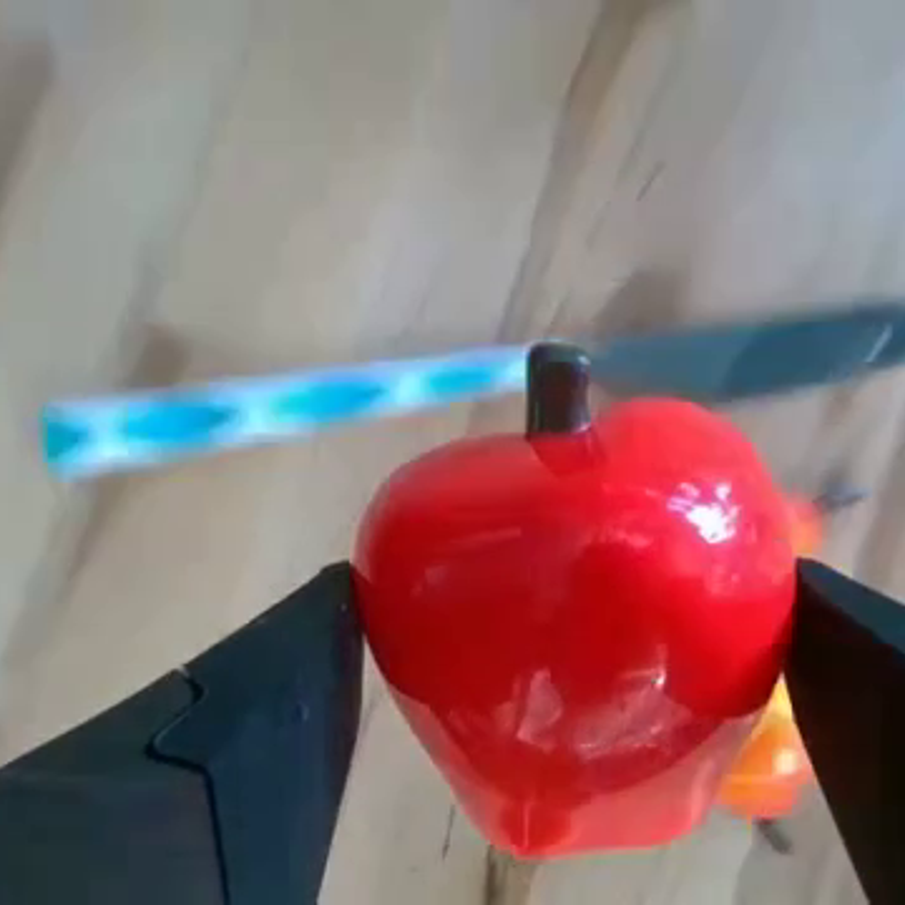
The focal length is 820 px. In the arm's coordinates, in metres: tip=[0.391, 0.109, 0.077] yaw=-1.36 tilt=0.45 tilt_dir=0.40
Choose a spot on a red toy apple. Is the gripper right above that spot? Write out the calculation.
Red toy apple: at (576, 544)
Where the gripper would land: (584, 590)
Offset right in the image ≈ -0.002 m
Offset up in the image ≈ 0.006 m
Image right, in the arm's axes = (cos(yaw), sin(yaw)) = (cos(-1.36), sin(-1.36)) = (0.209, -0.978)
Image up, in the arm's axes = (-sin(yaw), cos(yaw)) = (0.978, 0.209)
Move = offset right · image right + offset up · image up = -0.002 · (0.209, -0.978) + 0.006 · (0.978, 0.209) = (0.005, 0.003) m
Target = tip + move = (0.391, 0.109) + (0.005, 0.003) = (0.396, 0.112) m
Distance to move = √(0.005² + 0.003²) = 0.006 m
Lined up (within 0.02 m)? 0.006 < 0.02, so yes
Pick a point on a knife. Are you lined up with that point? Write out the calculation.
Knife: at (717, 363)
Where the gripper would land: (584, 590)
Offset right in the image ≈ 0.031 m
Offset up in the image ≈ 0.045 m
Image right, in the arm's axes = (cos(yaw), sin(yaw)) = (cos(-1.36), sin(-1.36)) = (0.209, -0.978)
Image up, in the arm's axes = (-sin(yaw), cos(yaw)) = (0.978, 0.209)
Move = offset right · image right + offset up · image up = 0.031 · (0.209, -0.978) + 0.045 · (0.978, 0.209) = (0.050, -0.021) m
Target = tip + move = (0.391, 0.109) + (0.050, -0.021) = (0.441, 0.088) m
Distance to move = √(0.050² + (-0.021)²) = 0.054 m
Lined up (within 0.02 m)? 0.054 ≥ 0.02, so no
